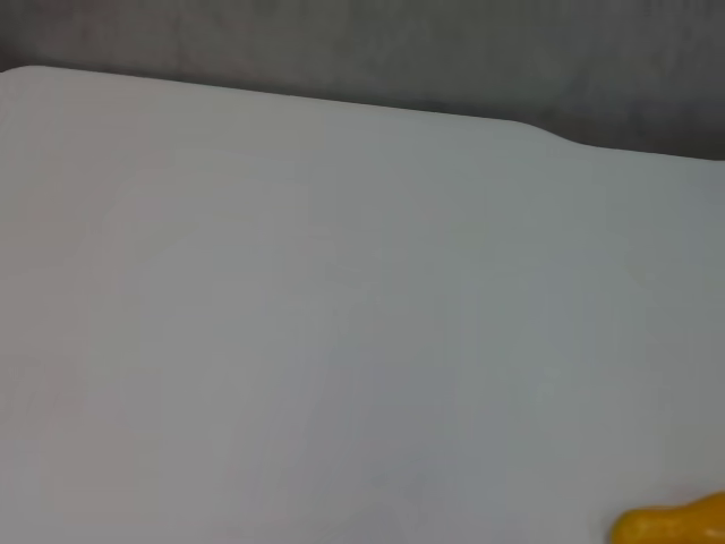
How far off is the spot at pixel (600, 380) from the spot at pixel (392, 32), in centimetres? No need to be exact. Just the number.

30

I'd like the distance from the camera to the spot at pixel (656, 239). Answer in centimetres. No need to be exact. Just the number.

45

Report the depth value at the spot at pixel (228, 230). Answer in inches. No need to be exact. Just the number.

16

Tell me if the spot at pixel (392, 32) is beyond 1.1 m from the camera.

no

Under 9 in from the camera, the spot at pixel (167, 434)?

no

